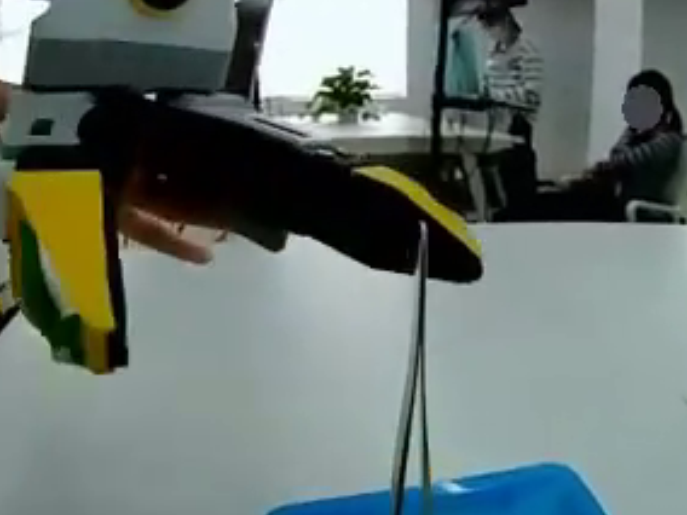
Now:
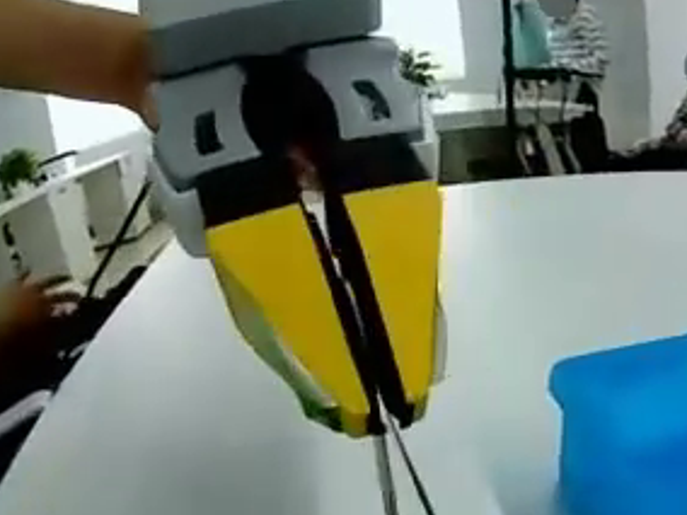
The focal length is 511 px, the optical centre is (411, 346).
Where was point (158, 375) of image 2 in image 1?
out of view
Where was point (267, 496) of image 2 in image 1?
out of view
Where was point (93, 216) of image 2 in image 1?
hidden
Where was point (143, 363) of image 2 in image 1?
out of view
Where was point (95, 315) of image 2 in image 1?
out of view
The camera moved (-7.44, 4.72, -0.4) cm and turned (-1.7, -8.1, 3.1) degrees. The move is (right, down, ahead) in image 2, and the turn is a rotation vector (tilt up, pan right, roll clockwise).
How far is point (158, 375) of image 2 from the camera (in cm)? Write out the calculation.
Same point in image 1: out of view, so can't triangulate
Depth ≈ 30.6 cm
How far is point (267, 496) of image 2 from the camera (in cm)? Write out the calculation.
Same point in image 1: out of view, so can't triangulate
Depth ≈ 20.7 cm
